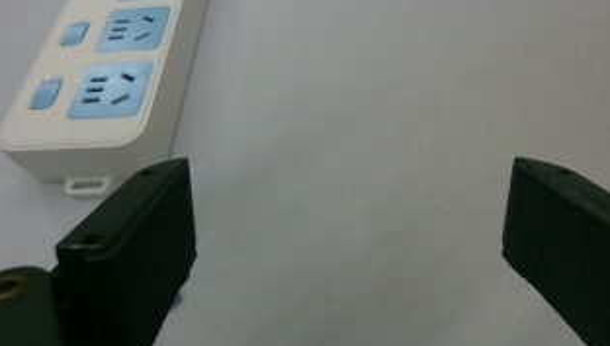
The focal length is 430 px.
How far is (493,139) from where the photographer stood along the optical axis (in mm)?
198

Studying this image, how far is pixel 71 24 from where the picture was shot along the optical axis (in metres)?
0.227

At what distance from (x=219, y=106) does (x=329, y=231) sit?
9.2cm

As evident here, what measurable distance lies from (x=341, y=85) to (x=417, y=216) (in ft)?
0.272

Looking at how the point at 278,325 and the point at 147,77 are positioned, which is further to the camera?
the point at 147,77

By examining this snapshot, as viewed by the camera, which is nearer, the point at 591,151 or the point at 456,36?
the point at 591,151

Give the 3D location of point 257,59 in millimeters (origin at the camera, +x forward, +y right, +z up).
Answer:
(240, -27, 65)

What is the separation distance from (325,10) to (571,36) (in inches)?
5.58

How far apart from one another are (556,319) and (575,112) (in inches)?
4.07

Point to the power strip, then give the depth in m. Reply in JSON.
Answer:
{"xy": [112, 55], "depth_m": 0.210}

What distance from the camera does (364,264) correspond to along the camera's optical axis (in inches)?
6.86

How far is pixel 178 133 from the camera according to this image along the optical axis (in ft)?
0.715

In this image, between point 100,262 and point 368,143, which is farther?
point 368,143

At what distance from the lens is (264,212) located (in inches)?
7.51

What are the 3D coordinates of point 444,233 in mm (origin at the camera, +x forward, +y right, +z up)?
(177, 59, -25)

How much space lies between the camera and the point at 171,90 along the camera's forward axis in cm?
20.9

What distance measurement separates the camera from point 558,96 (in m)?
0.208

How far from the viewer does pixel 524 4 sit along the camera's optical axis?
0.245 metres
